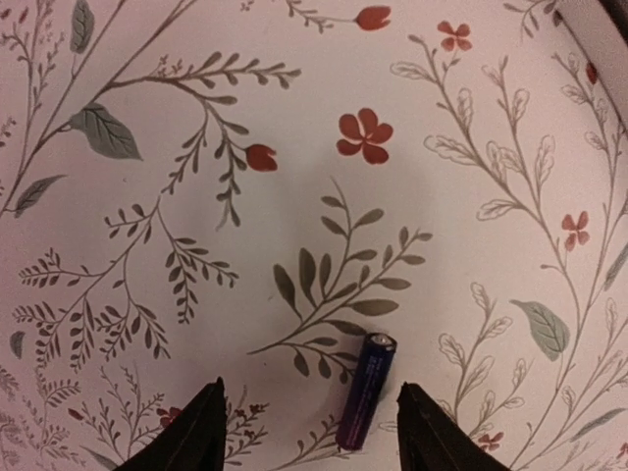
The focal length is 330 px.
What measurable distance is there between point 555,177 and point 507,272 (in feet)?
0.117

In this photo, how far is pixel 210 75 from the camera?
96 mm

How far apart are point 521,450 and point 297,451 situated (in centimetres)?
9.5

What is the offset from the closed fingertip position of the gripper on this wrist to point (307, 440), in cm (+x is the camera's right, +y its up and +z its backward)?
(-0.2, -2.6, -1.4)

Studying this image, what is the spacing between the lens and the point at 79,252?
10.9cm

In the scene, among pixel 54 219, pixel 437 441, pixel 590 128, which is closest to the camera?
pixel 437 441

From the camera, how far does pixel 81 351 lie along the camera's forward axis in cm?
11.5

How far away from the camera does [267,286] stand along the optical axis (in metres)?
0.102

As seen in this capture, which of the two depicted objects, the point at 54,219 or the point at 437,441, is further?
the point at 54,219

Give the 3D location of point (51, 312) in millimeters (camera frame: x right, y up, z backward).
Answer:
(-115, -36, -115)

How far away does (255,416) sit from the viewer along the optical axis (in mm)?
109

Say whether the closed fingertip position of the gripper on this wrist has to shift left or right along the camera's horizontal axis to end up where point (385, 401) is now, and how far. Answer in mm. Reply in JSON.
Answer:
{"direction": "right", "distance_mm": 25}

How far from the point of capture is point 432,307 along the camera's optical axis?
3.85 inches

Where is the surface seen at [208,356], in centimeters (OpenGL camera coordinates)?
(-3.6, -4.4, -10.8)

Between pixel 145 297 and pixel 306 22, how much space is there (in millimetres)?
107

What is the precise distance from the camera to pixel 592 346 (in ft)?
0.305

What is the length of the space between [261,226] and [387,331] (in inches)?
2.00

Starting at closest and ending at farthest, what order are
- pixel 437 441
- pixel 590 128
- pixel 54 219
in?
pixel 437 441 → pixel 590 128 → pixel 54 219

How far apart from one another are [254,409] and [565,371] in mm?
119

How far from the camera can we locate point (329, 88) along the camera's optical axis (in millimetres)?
93

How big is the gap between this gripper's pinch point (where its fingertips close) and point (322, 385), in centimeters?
1.1

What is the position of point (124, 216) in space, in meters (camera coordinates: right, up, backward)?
(-0.065, 0.005, -0.105)

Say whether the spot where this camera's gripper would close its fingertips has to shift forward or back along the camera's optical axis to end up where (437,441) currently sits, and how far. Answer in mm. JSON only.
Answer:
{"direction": "back", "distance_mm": 32}

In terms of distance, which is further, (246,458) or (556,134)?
(246,458)

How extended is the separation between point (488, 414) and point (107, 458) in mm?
181

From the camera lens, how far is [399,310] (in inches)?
3.89

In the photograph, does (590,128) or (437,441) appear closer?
(437,441)
